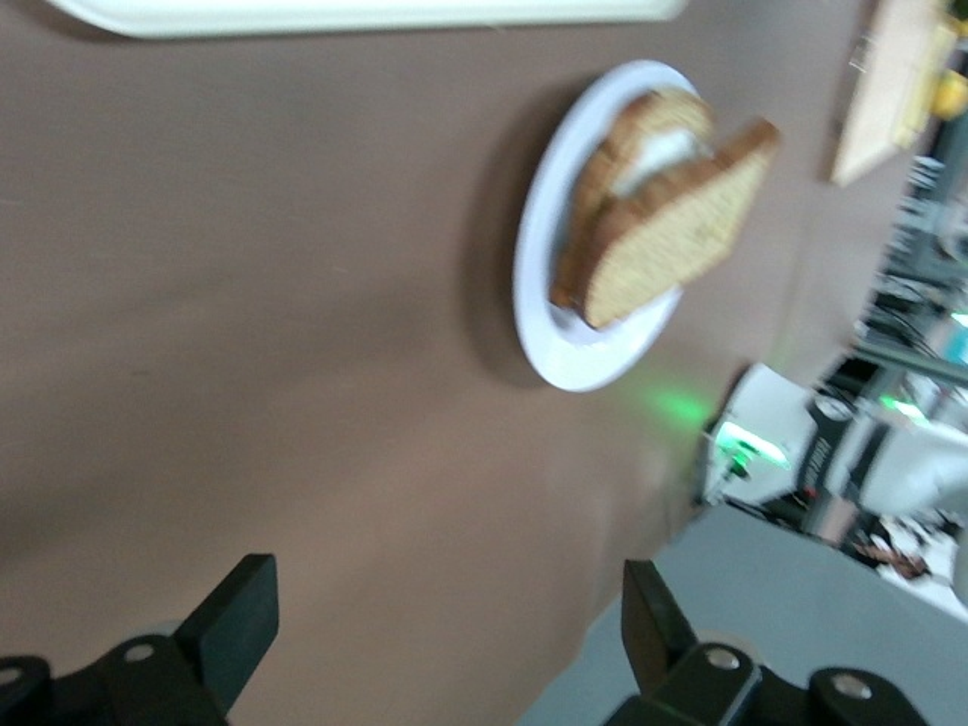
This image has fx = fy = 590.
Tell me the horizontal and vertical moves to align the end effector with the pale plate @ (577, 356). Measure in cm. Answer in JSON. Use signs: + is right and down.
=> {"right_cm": 7.3, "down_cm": -4.9}
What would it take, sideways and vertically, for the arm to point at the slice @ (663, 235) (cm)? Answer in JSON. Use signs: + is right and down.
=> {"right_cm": 11.6, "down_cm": -12.7}
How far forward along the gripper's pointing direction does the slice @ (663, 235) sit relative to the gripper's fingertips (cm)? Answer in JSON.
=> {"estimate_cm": 20.3}
